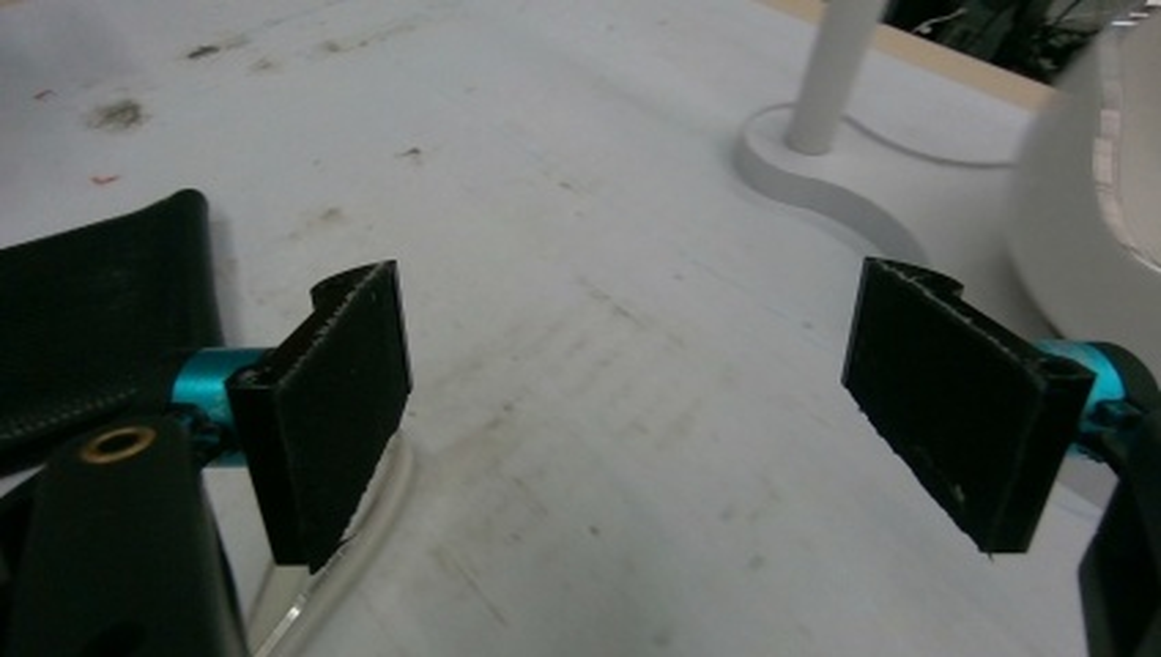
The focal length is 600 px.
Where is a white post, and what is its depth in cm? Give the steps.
Position in the image: (836, 72)
Endpoints: (808, 63), (854, 81)
Size in the image = sqrt((854 - 808)^2 + (81 - 63)^2) = 49 px
True size: about 1.9 cm
Distance = focal length * true size / size in the image = 600 * 1.9 / 49 = 23.3 cm
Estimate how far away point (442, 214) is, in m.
0.248
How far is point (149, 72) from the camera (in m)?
0.324
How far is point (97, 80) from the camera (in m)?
0.319
